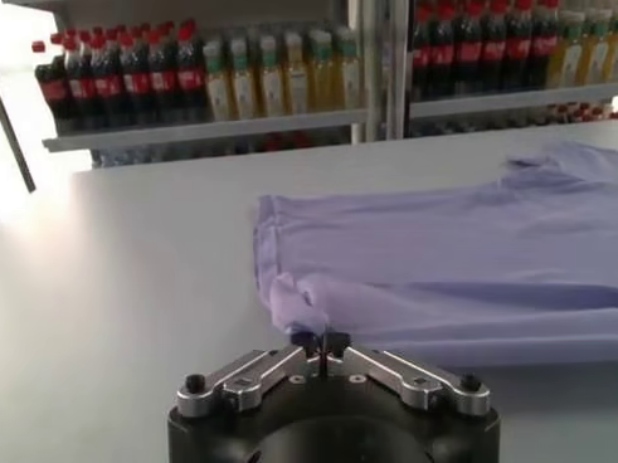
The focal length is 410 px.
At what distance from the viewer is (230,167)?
0.617 meters

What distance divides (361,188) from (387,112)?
0.617m

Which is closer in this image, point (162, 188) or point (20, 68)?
point (162, 188)

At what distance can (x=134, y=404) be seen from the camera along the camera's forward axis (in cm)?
25.9

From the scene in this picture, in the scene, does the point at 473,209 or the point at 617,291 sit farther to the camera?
the point at 473,209

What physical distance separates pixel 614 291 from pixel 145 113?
1.112 metres

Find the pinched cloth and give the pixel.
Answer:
[296,306]

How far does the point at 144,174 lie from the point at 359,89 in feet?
2.377

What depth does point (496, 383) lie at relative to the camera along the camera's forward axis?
26.6 cm

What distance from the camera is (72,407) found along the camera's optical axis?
259 millimetres

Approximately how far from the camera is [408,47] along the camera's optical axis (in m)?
1.007

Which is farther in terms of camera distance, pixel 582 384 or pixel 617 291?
pixel 617 291

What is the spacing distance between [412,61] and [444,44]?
172 millimetres

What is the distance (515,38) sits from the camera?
1142mm

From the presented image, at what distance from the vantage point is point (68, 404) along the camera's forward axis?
0.856ft

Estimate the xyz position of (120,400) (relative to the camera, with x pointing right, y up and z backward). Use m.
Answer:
(-0.123, -0.110, -0.262)

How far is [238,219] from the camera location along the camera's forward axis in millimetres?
472

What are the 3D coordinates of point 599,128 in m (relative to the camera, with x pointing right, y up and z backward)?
(0.471, 0.166, -0.678)
